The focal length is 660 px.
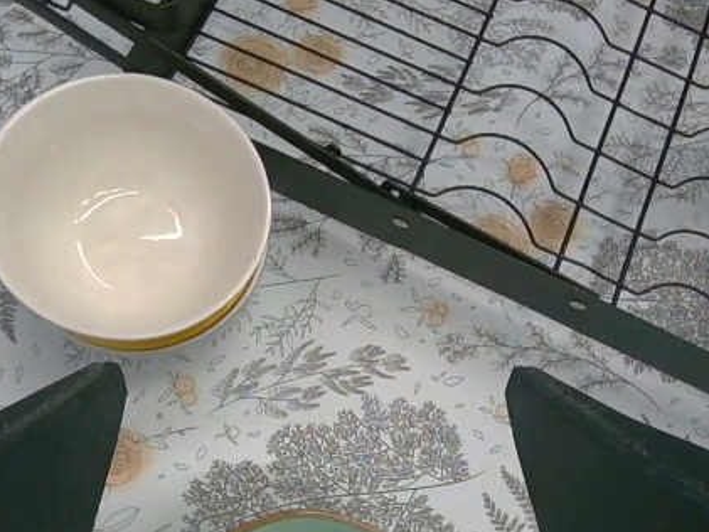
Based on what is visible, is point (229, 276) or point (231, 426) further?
point (231, 426)

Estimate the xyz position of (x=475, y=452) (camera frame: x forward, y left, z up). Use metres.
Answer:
(0.359, -0.066, -0.101)

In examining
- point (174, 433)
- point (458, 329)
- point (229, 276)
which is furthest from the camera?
point (458, 329)

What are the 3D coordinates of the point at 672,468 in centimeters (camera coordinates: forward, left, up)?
(8.8, -4.2, -2.7)

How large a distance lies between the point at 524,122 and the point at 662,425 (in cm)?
19.6

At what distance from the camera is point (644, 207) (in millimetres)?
412

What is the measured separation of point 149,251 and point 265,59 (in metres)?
0.154

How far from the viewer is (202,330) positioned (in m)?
0.284

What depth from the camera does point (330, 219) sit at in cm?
38.3

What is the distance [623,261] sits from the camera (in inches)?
15.77

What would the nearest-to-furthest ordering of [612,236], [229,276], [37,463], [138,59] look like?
1. [37,463]
2. [229,276]
3. [138,59]
4. [612,236]

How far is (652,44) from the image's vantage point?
1.459ft

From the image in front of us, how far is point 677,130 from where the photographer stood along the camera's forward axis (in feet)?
1.409

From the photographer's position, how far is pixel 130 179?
0.305 meters

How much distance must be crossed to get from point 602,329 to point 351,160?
0.167 meters

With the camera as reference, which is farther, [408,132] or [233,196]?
[408,132]

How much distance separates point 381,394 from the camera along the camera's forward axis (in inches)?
14.19

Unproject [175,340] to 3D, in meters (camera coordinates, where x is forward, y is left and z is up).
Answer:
(0.273, 0.075, -0.031)

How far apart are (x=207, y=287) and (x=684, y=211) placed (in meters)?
0.298

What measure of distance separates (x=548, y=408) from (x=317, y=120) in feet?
0.987

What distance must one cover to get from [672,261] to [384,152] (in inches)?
7.27

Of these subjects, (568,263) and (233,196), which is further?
(568,263)

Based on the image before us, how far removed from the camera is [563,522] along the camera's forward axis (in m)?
0.118
